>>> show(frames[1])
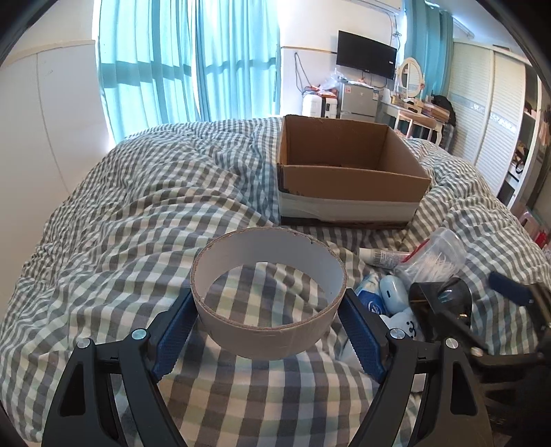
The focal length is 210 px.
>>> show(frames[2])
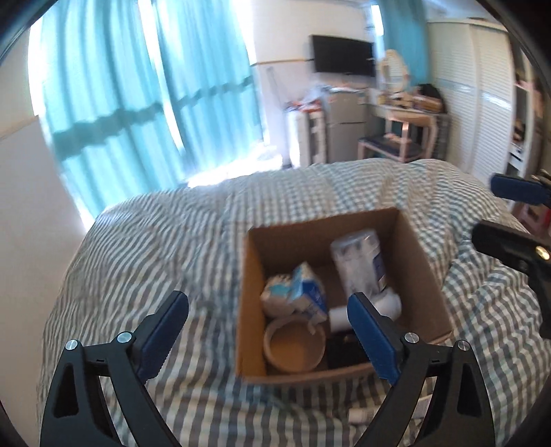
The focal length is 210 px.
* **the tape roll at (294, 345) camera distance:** 259 millimetres
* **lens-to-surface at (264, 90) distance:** 1750 millimetres
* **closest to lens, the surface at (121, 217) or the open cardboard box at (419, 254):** The open cardboard box at (419, 254)
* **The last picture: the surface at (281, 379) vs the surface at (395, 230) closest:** The surface at (281, 379)
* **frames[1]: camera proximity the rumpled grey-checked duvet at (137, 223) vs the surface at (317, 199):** The rumpled grey-checked duvet at (137, 223)
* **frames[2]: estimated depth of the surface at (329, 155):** 1835 millimetres
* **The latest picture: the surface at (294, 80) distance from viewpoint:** 1677 millimetres
